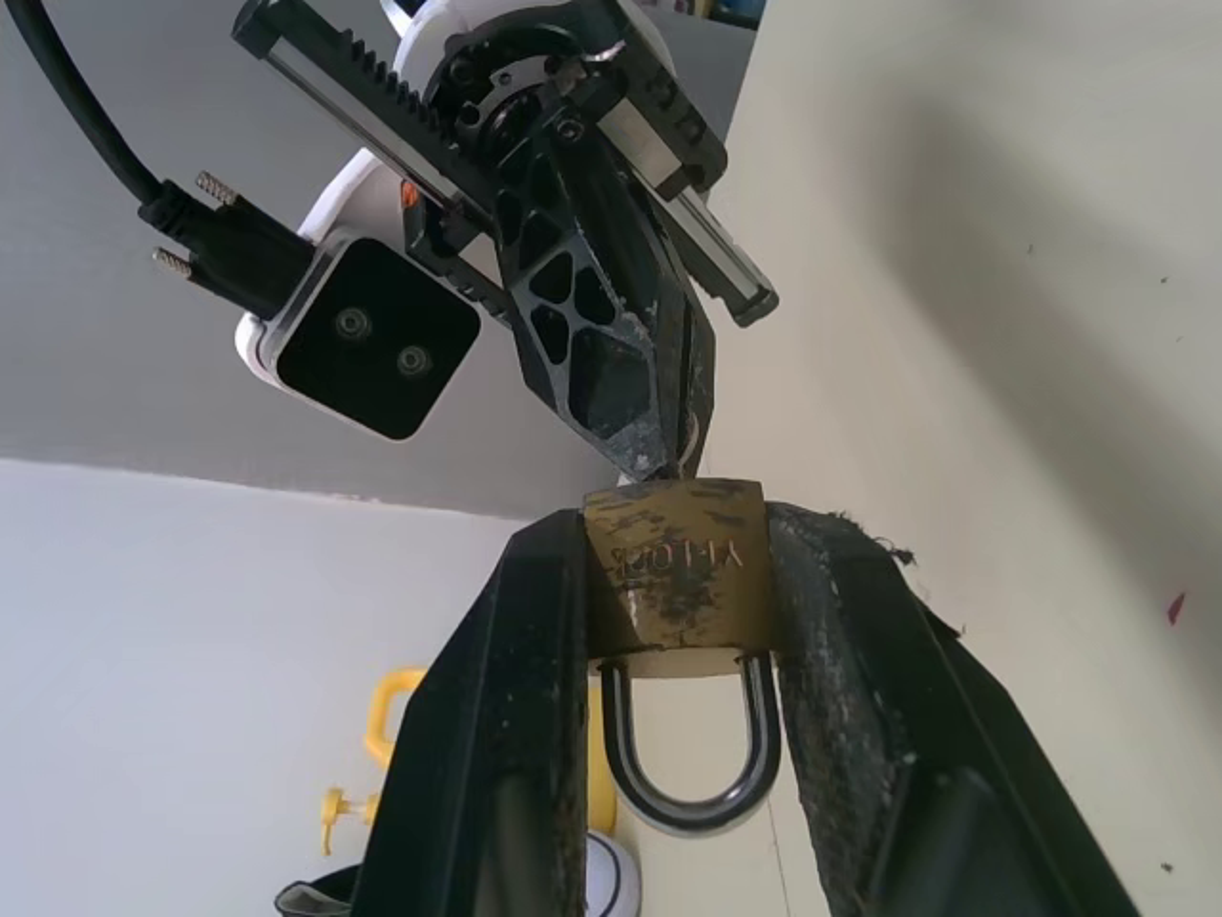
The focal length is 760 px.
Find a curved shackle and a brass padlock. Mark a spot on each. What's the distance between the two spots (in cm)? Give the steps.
Curved shackle: at (676, 816), depth ≈ 9.0 cm
Brass padlock: at (680, 572), depth ≈ 8.9 cm
Difference across the image ≈ 3.0 cm
Depth difference = 9.0 - 8.9 = 0.1 cm
Total distance = sqrt(difference across the image^2 + depth difference^2) = sqrt(3.0^2 + 0.1^2) = 3.0 cm
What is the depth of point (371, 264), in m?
0.166
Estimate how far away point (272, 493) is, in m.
0.853
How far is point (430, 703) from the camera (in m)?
0.066
